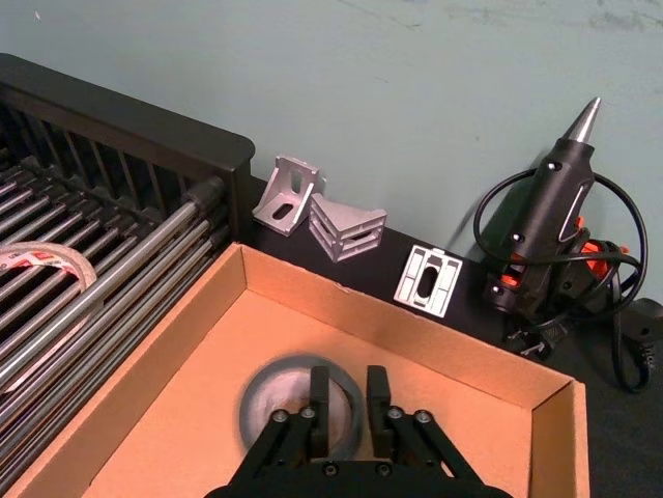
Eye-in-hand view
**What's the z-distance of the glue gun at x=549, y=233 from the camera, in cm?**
22

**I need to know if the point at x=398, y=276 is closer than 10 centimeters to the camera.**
No.

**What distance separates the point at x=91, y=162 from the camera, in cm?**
28

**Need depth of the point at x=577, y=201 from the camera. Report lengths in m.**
0.22

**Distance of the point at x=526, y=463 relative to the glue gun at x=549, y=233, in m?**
0.12

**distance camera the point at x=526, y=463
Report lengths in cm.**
21

